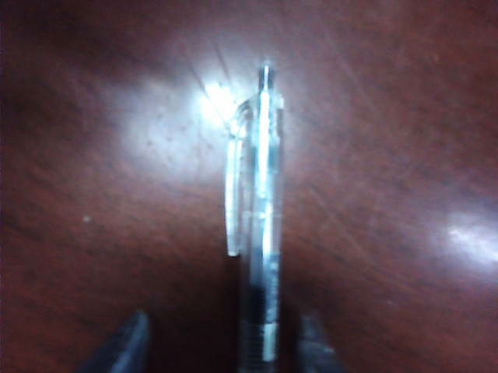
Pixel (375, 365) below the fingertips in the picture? Yes.
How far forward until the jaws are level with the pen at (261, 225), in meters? 0.020 m forward.
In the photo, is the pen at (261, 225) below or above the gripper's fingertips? The pen at (261, 225) appears above the gripper's fingertips in the photo.
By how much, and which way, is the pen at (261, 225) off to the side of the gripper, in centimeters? For the pen at (261, 225): 1.1 cm to the right.
